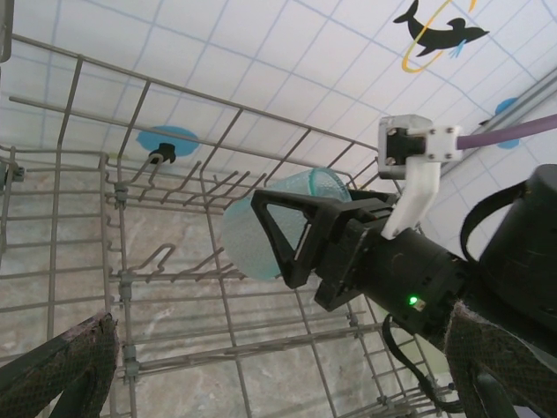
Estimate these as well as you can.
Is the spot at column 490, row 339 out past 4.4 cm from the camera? Yes
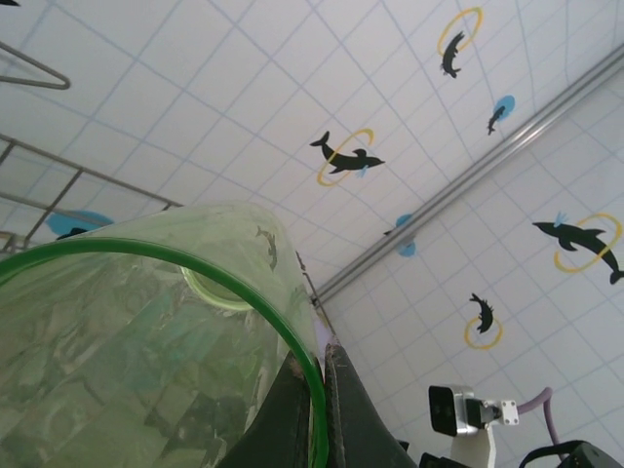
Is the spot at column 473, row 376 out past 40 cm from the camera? Yes
